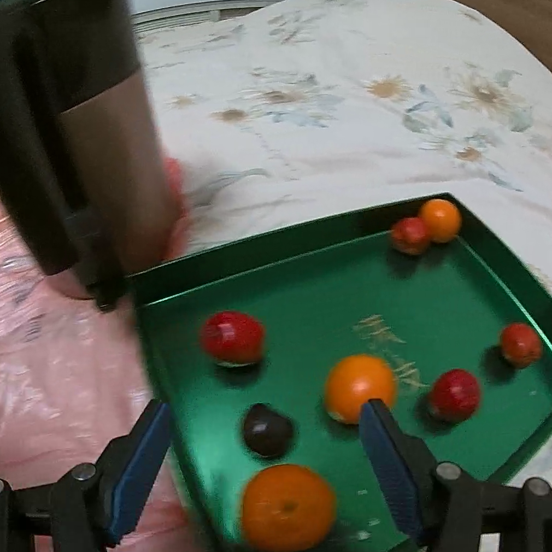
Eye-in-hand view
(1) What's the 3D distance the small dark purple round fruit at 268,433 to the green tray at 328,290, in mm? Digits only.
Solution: 119
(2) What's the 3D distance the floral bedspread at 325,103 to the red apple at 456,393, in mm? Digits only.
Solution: 452
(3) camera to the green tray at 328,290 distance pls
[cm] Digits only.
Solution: 24.0
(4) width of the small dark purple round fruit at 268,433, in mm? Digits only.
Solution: 28
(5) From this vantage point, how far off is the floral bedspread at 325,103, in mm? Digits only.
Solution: 430
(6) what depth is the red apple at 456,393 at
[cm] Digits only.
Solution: 16.3
